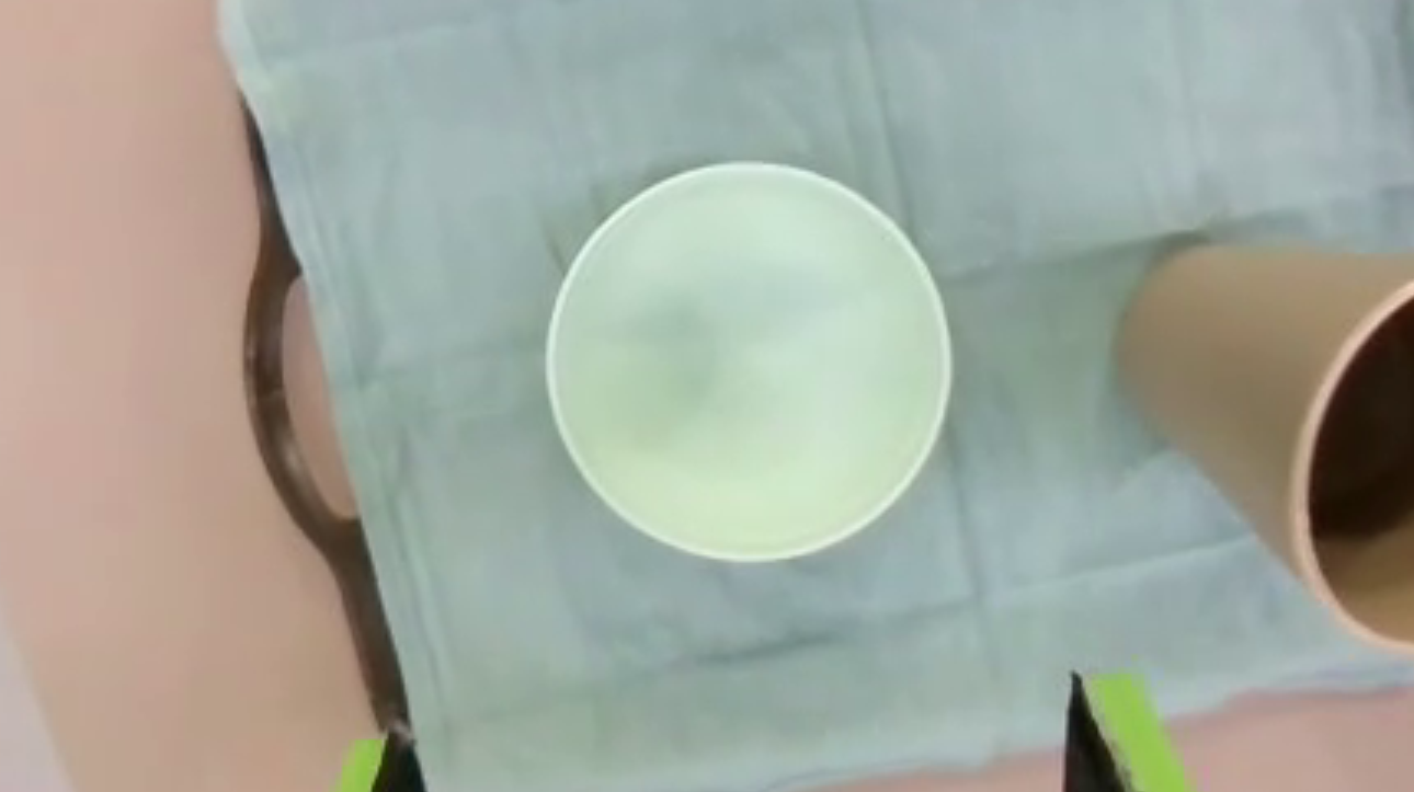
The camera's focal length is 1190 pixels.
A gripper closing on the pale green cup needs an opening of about 11.8 centimeters.
